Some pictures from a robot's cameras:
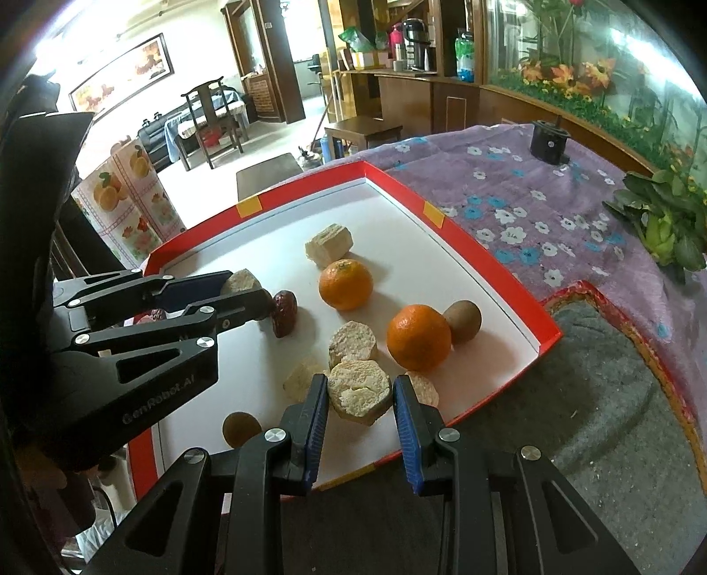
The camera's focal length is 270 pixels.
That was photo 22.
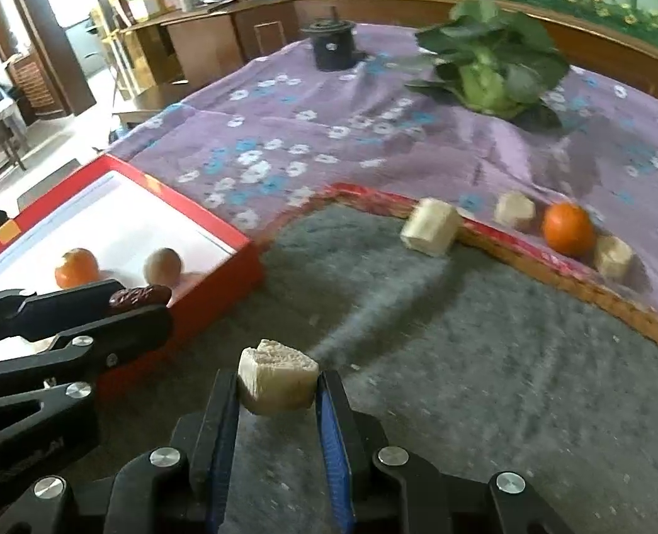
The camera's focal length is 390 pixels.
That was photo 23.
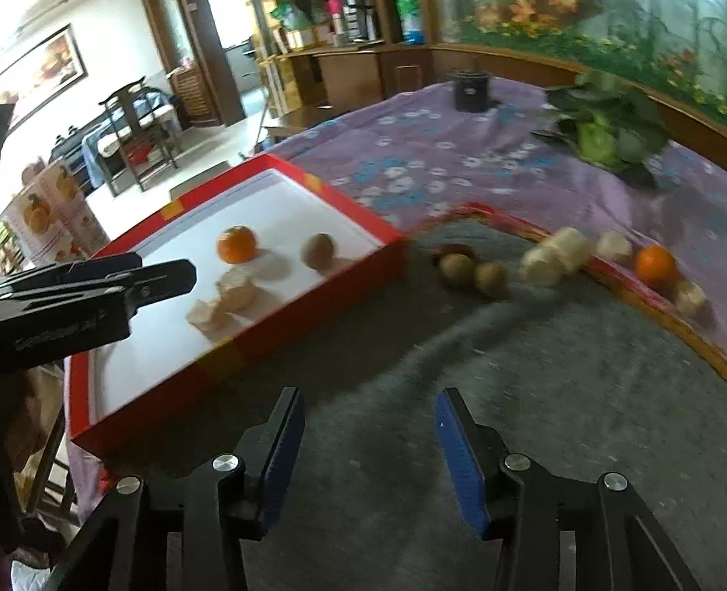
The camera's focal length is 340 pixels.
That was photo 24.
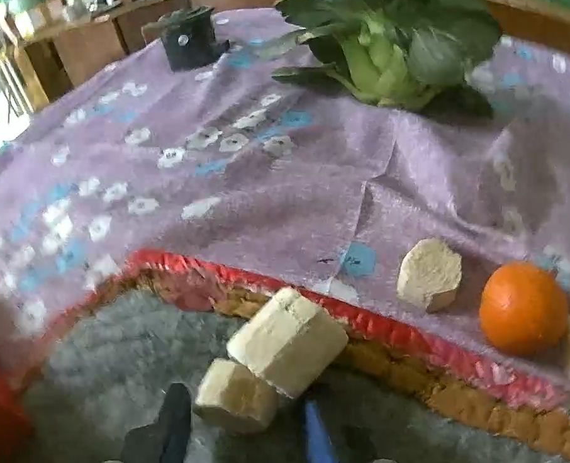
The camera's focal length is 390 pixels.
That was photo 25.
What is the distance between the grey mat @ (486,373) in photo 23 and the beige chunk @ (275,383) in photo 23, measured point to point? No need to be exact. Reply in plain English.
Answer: Measured in 3D, the distance from the grey mat @ (486,373) in photo 23 to the beige chunk @ (275,383) in photo 23 is 0.11 meters.
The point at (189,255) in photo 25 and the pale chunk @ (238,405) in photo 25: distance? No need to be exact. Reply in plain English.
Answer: Taking depth into account, the point at (189,255) in photo 25 and the pale chunk @ (238,405) in photo 25 are 0.09 meters apart.
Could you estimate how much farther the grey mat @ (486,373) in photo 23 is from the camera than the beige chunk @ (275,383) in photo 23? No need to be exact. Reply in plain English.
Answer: With the beige chunk @ (275,383) in photo 23 set to zero depth, the grey mat @ (486,373) in photo 23 sits at 0.06 meters.
